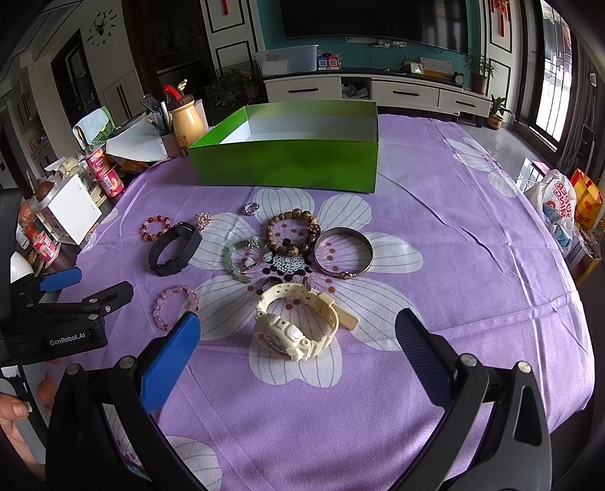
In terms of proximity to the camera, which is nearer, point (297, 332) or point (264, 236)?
point (297, 332)

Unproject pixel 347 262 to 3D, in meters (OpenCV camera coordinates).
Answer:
(0.047, 0.017, 0.226)

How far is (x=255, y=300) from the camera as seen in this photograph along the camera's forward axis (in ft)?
0.692

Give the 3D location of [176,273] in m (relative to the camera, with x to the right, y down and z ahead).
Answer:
(-0.142, 0.032, 0.241)

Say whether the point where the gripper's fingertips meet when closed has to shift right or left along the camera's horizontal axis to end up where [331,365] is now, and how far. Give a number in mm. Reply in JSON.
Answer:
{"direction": "right", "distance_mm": 24}

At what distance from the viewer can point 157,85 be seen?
1821 mm

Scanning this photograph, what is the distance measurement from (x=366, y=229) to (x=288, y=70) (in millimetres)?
1820

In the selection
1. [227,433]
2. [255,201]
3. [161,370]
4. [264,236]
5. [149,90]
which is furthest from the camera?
[149,90]

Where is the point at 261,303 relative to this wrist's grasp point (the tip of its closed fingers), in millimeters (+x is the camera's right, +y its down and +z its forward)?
(-30, 9, 45)

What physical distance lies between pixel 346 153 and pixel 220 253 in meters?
0.186

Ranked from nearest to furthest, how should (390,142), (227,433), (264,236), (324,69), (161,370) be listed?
(161,370) < (227,433) < (264,236) < (390,142) < (324,69)

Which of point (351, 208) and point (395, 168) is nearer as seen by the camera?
point (351, 208)

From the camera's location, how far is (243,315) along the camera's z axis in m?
0.201

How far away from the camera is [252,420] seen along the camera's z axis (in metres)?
0.138

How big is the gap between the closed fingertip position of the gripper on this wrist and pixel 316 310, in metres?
0.068

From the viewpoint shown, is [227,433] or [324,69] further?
[324,69]

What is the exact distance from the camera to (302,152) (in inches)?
10.58

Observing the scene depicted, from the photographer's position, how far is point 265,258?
232 mm

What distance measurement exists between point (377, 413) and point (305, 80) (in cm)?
193.0

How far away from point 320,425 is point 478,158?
503 mm

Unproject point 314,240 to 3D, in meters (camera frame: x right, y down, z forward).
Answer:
(0.016, -0.005, 0.241)

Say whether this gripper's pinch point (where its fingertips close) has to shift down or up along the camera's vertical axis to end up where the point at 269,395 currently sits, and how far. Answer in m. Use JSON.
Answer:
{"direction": "down", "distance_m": 0.079}

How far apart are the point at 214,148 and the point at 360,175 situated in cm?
20.3

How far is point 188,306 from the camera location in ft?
0.697

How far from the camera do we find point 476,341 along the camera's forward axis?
0.485 ft

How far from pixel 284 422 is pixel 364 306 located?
0.118m

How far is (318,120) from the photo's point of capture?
41.6 centimetres
